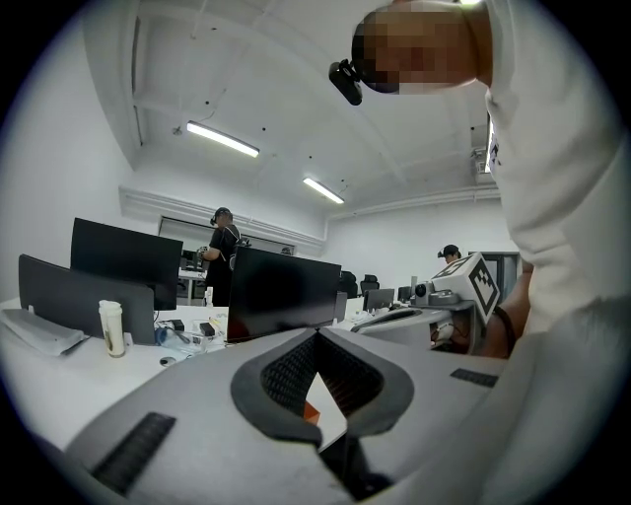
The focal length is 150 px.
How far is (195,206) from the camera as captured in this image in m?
2.441

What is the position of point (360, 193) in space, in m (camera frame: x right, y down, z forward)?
(1.244, -1.663, 3.923)

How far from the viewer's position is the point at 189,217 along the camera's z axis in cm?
270.4

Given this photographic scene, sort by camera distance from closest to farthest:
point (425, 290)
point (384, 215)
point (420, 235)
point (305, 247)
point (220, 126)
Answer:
point (425, 290) → point (220, 126) → point (420, 235) → point (384, 215) → point (305, 247)

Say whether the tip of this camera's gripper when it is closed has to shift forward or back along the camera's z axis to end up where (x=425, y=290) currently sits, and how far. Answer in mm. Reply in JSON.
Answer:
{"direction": "forward", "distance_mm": 55}

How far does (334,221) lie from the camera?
465.8cm

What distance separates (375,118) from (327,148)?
106.0 cm

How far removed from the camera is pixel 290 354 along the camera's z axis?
0.239 feet

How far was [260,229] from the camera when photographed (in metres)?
3.582

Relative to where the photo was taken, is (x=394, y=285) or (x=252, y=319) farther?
(x=394, y=285)

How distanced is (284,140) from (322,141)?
2.435ft

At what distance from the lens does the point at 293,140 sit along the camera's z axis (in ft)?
8.033

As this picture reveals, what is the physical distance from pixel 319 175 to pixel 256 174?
1592 millimetres

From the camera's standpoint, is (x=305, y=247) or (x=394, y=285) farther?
(x=305, y=247)

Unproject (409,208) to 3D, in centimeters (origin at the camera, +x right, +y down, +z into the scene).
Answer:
(226.1, -107.3, 317.4)

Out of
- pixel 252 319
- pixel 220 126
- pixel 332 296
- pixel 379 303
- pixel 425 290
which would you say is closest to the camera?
pixel 425 290

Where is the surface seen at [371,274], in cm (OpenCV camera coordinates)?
(138.0, 54.6, 357.2)

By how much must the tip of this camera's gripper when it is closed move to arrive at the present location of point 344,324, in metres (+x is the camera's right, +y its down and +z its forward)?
(0.223, 0.532, 1.016)

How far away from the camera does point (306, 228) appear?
4.380 meters

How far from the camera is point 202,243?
10.043 feet

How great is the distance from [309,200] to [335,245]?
1603 millimetres

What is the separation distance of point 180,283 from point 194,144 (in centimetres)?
337.0

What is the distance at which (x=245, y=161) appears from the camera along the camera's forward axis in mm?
2906

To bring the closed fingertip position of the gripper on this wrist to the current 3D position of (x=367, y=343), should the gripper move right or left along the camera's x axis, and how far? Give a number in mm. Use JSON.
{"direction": "right", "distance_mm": 22}

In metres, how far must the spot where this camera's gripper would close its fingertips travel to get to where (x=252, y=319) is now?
0.554

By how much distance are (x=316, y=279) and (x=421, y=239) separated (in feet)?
10.440

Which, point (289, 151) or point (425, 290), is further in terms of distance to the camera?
point (289, 151)
